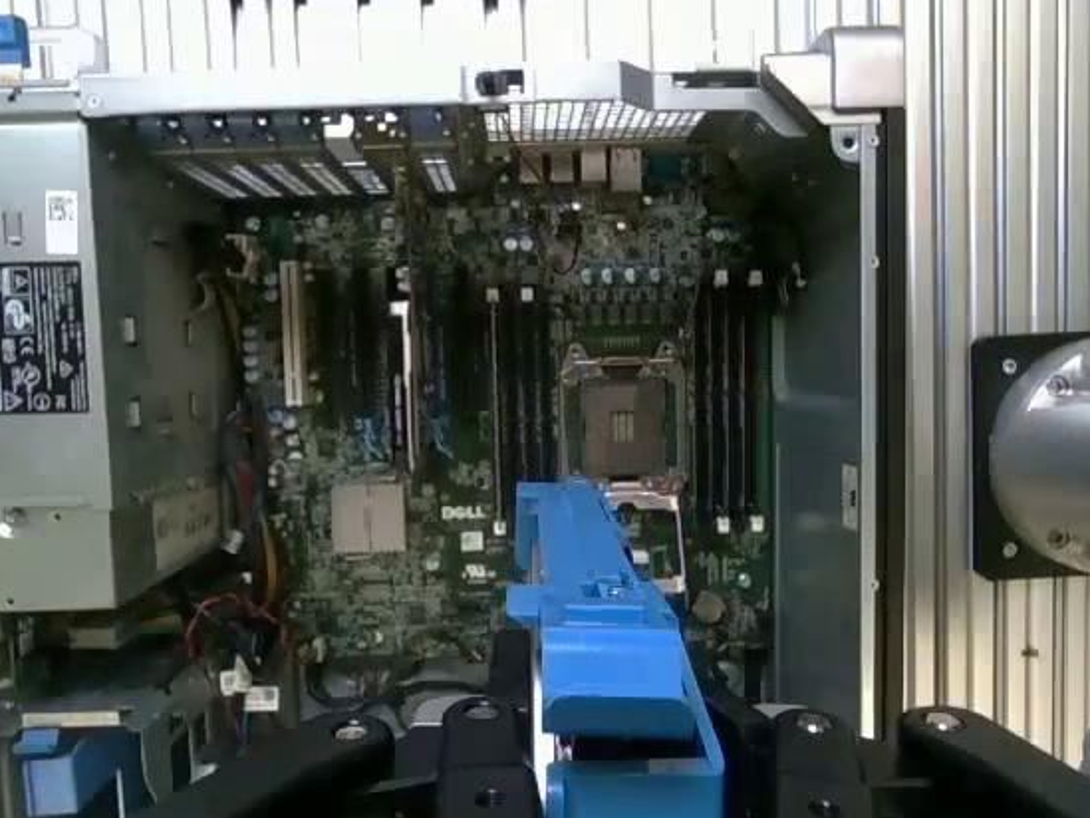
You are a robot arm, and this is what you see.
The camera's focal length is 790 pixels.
- Is the processor chip located at (626, 435) more than 0.1 metres wide, edge to edge? Answer in JSON.
- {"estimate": false}
- In terms of depth, which comes first from the camera: the blue bracket located at (616, 678) or the processor chip located at (626, 435)? Answer in JSON.
- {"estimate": "blue bracket"}
